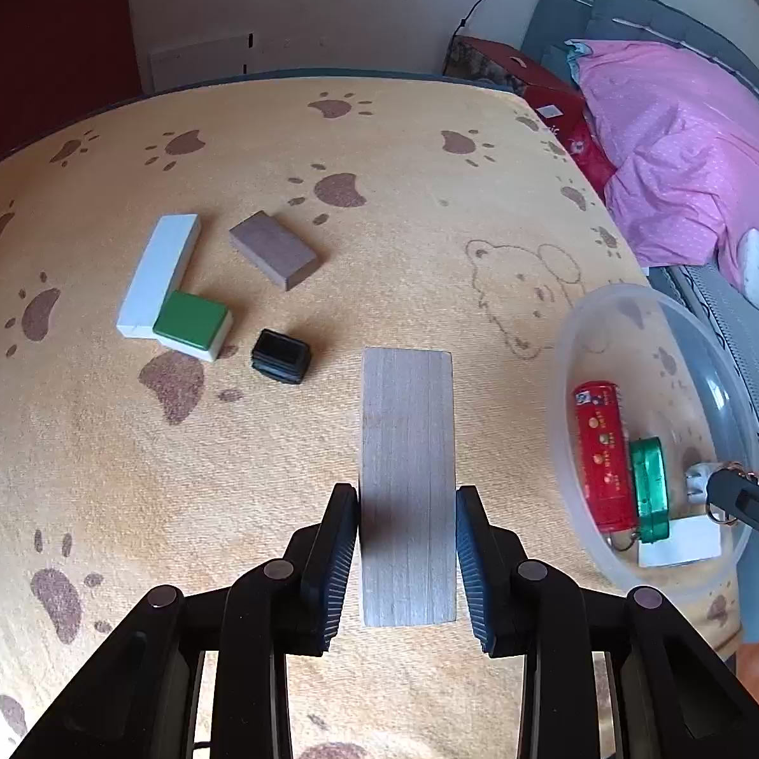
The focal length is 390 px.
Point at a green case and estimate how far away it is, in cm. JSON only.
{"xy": [650, 489], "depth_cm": 18.9}
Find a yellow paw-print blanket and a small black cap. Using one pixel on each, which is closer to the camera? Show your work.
Yellow paw-print blanket: pixel (83, 472), depth ≈ 16.6 cm
Small black cap: pixel (280, 356), depth ≈ 19.1 cm
Comparison: 16.6 < 19.1
Closer to the camera: yellow paw-print blanket
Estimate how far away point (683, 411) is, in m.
0.26
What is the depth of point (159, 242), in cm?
20.7
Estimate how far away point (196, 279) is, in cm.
21.9
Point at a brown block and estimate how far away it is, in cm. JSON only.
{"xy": [274, 258], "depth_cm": 21.9}
